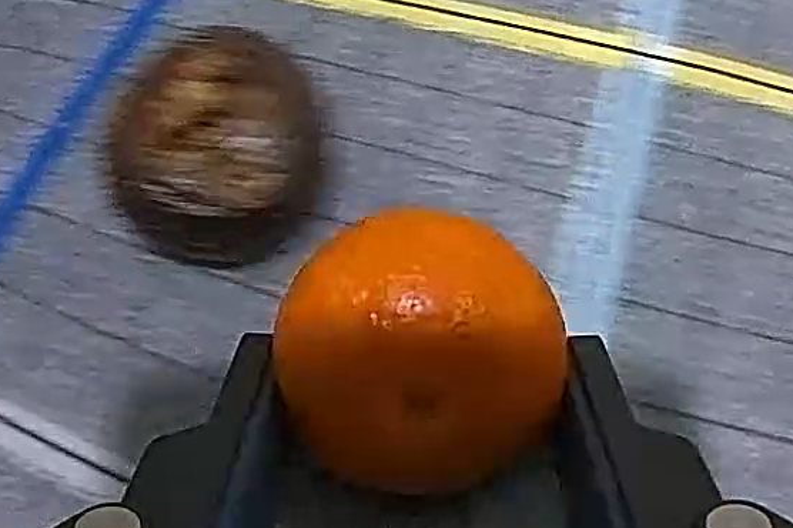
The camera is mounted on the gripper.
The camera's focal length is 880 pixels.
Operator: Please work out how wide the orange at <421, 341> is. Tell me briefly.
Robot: 0.035 m wide.
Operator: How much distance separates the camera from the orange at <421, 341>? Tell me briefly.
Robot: 0.098 m or so.
